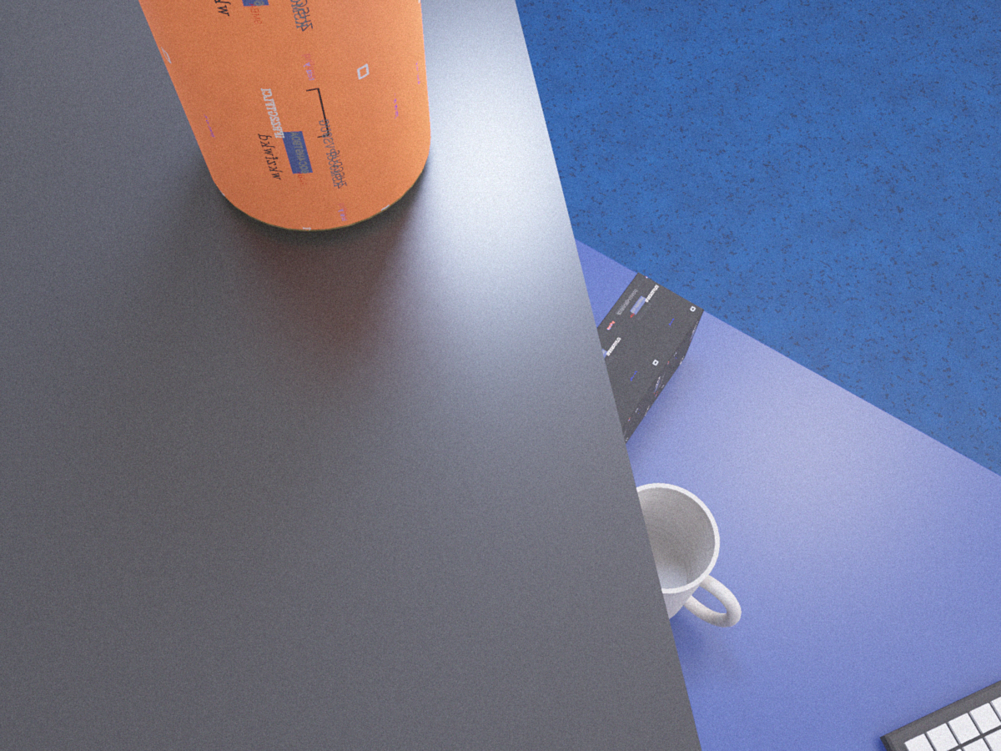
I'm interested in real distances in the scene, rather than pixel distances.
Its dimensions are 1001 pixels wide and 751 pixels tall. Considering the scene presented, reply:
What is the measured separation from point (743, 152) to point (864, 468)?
3.769ft

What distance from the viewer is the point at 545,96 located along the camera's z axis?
188.3 cm

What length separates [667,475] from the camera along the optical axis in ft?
2.636

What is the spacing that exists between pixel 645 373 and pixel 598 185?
1100 millimetres

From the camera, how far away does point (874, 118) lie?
1.868 meters

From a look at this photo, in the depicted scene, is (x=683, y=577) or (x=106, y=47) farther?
(x=683, y=577)

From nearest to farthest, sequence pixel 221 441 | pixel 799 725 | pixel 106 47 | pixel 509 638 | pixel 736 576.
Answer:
pixel 509 638 → pixel 221 441 → pixel 106 47 → pixel 799 725 → pixel 736 576

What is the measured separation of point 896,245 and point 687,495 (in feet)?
4.105

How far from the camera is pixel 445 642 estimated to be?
24.8cm

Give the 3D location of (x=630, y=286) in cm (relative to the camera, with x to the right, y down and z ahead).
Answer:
(10.7, -7.3, 78.4)

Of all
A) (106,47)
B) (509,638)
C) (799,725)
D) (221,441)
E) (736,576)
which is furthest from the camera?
(736,576)

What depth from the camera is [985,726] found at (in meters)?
0.702

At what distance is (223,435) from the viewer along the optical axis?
0.896ft

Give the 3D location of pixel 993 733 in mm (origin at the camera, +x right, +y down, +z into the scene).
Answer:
(362, 262, 700)

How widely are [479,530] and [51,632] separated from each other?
115 mm

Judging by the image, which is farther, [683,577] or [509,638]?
[683,577]

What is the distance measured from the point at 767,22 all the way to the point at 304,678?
2.007 m

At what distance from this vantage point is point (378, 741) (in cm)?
23.7

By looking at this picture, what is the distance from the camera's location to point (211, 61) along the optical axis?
237 mm

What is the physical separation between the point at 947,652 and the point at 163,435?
0.675 meters

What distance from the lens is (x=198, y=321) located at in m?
0.289

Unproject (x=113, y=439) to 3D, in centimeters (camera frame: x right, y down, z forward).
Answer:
(-11.0, 1.8, 27.2)
